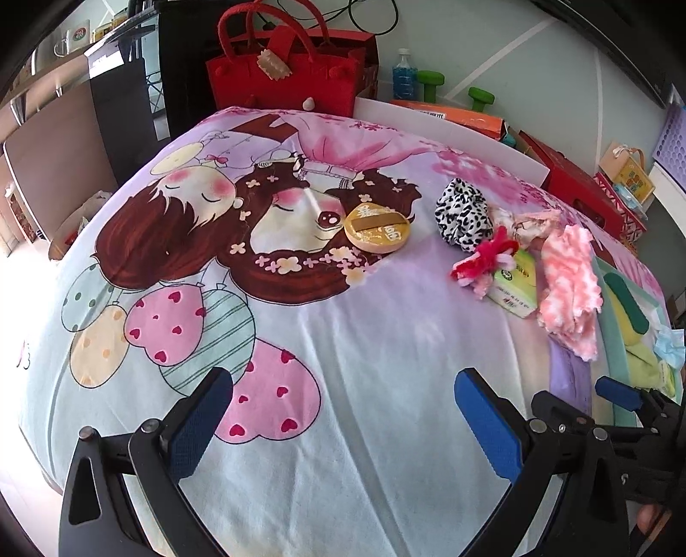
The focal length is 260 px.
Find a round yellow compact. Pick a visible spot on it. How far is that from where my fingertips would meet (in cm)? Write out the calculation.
Where the fingertips would meet: pixel (341, 363), depth ≈ 13.1 cm
Round yellow compact: pixel (375, 229), depth ≈ 19.3 cm
Ahead = object depth - fingertip depth = 19.3 - 13.1 = 6.2 cm
Right of the fingertips ≈ 2.6 cm
Down from the fingertips ≈ -8.4 cm
Total distance = √(ahead² + right² + down²) = √(6.2² + 2.6² + (-8.4)²) = 10.8 cm
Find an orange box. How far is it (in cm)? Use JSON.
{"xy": [491, 126], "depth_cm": 34.7}
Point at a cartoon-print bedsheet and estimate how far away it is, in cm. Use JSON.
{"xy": [222, 258], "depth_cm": 18.0}
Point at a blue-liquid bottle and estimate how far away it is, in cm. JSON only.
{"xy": [403, 72], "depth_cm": 47.9}
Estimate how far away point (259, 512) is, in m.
0.096
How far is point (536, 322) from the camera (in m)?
0.182
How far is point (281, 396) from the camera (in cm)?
13.4
